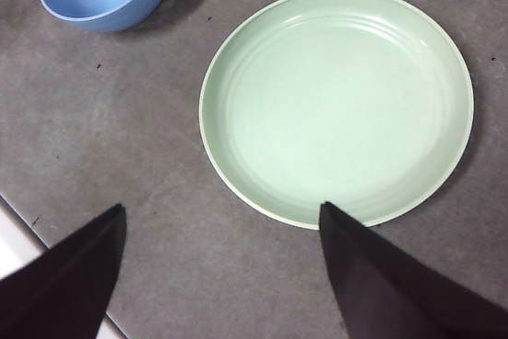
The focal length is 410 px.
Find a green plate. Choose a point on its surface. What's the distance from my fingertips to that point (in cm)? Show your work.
Where the fingertips would meet: at (224, 216), depth ~ 12.3 cm
Green plate: at (337, 96), depth ~ 33.5 cm
Forward = object depth - fingertip depth = 33.5 - 12.3 = 21.2 cm
Right of the fingertips ~ 9.3 cm
Down from the fingertips ~ -4.7 cm
Distance = sqrt(forward**2 + right**2 + down**2) = sqrt(21.2**2 + 9.3**2 + (-4.7)**2) = 23.6 cm
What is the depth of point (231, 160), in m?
0.33
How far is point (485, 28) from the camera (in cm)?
32.9
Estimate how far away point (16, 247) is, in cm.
36.1
